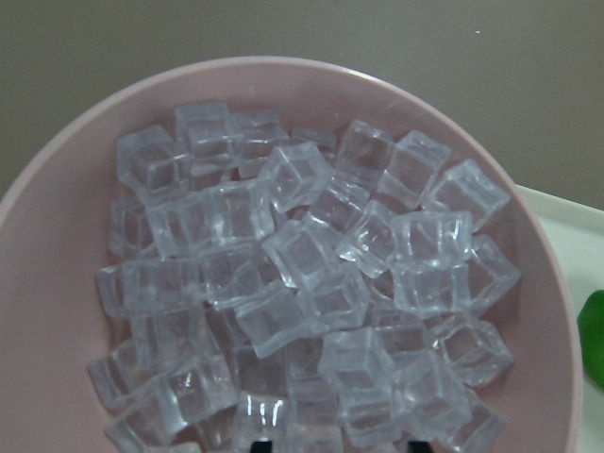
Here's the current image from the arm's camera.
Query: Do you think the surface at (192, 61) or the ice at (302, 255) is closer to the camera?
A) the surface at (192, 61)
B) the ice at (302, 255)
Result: B)
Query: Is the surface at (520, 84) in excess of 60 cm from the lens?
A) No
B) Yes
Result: A)
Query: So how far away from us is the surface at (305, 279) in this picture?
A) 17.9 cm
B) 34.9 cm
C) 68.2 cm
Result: A)
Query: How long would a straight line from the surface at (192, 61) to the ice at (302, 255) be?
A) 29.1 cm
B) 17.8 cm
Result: B)
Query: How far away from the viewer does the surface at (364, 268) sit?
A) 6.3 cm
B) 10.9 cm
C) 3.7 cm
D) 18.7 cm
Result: D)
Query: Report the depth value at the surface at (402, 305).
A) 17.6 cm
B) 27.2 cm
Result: A)
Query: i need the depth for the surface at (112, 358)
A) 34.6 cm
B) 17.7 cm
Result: B)
